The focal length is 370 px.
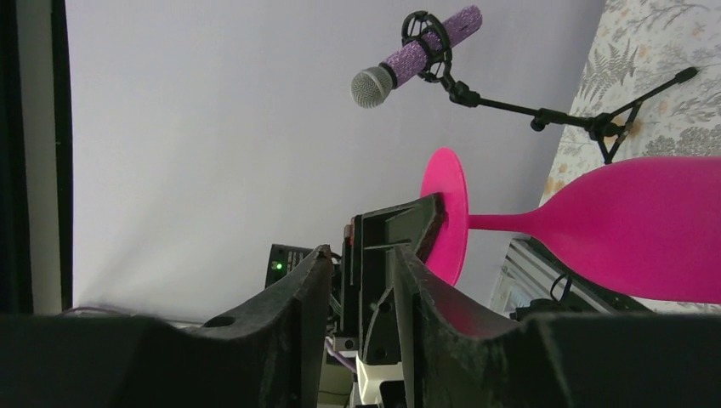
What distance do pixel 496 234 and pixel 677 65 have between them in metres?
0.441

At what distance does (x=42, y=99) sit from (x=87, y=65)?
138.9 centimetres

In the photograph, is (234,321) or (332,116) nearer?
(234,321)

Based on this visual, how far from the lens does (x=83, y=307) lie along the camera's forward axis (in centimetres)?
78.9

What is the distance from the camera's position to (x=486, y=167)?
30.47 inches

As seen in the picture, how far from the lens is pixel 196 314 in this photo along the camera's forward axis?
816 mm

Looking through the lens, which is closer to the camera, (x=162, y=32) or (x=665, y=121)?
(x=665, y=121)

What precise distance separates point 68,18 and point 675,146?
97.3 centimetres

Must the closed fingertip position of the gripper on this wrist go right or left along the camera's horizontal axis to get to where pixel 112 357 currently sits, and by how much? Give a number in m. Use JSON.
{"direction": "left", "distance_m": 0.021}

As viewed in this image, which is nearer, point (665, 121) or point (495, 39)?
point (665, 121)

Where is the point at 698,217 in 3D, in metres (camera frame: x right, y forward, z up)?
(0.158, 0.172, -0.004)

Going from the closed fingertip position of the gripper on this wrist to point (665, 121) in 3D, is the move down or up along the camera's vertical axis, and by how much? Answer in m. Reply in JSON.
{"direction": "up", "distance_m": 0.141}

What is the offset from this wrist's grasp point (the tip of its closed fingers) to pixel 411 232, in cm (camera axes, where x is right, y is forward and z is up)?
(2.9, 7.0, 0.4)

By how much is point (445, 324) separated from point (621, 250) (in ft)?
0.522

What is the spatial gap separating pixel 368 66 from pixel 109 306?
0.747 metres

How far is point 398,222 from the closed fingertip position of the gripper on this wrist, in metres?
0.094

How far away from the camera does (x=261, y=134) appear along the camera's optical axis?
0.711m

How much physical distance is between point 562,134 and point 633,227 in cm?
62.0

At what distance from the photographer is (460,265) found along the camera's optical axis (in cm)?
17.5

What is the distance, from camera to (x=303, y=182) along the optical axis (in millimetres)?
747

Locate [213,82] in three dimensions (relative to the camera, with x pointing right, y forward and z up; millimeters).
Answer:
(-277, 675, 233)

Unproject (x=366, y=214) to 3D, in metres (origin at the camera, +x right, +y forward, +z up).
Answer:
(0.002, 0.261, -0.005)

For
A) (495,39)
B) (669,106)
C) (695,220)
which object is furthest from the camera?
(495,39)

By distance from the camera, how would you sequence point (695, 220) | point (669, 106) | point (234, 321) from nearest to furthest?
point (234, 321) → point (695, 220) → point (669, 106)

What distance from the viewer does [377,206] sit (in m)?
0.777

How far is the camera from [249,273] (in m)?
0.797

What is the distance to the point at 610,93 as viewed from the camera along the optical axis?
0.618 m
